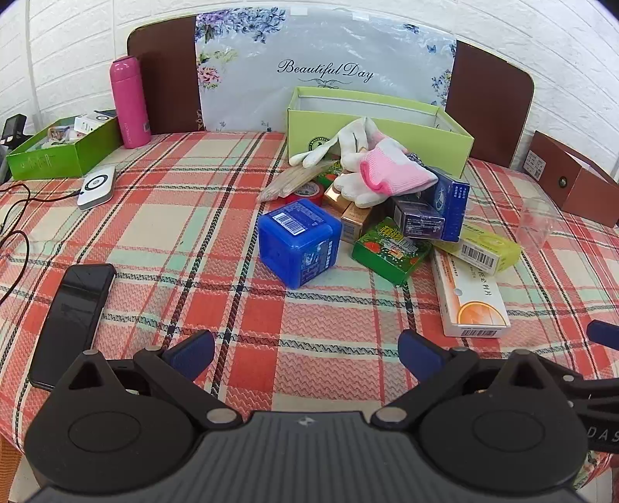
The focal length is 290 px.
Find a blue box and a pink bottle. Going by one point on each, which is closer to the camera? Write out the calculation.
Blue box: pixel (297, 236), depth ≈ 22.9 cm
Pink bottle: pixel (125, 77), depth ≈ 37.6 cm
Compare the depths: 22.9 < 37.6
Closer to the camera: blue box
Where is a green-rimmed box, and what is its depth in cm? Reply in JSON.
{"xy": [308, 117], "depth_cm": 35.3}
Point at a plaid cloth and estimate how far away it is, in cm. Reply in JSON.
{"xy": [177, 226], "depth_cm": 30.9}
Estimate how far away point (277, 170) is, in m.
0.399
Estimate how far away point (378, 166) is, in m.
0.271
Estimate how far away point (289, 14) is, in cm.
36.1
